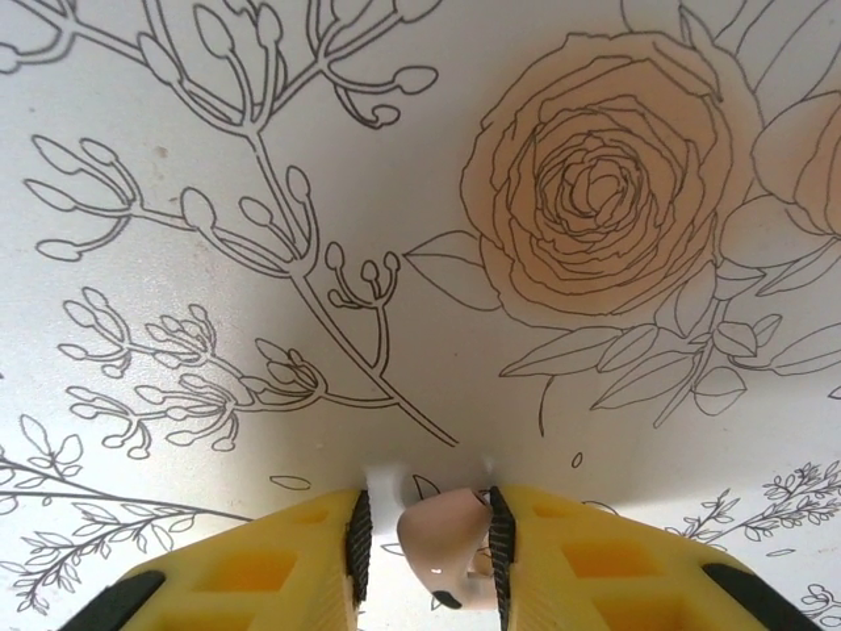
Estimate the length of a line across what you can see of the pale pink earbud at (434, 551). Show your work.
Actual size ≈ 1.3 cm
Edge pixels: (403, 553), (478, 549)
Size in the image = √((478 - 403)² + (553 - 549)²) = 75 px
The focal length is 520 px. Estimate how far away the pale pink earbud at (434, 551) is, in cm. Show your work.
Distance from the camera = focal length · actual size / size in the image = 520 · 1.3 / 75 = 9.0 cm
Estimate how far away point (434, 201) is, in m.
0.069
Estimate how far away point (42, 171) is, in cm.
6.4
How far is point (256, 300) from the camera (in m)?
0.073
